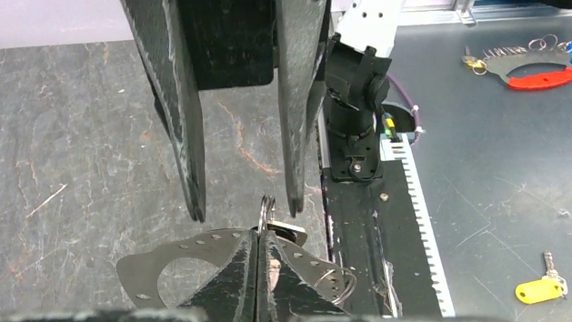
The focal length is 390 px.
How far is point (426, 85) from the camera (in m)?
0.636
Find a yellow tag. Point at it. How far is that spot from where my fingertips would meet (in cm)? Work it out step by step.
Where the fingertips would meet: pixel (258, 239), depth: about 14.9 cm
Yellow tag: pixel (542, 289), depth: about 43.4 cm
Forward = object depth - fingertip depth = 43.4 - 14.9 = 28.5 cm
Right of the fingertips: about 31.3 cm
Down from the fingertips: about 9.2 cm
Distance = sqrt(forward^2 + right^2 + down^2) = sqrt(28.5^2 + 31.3^2 + 9.2^2) = 43.3 cm
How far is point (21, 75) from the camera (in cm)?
72.4
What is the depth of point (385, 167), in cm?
54.7
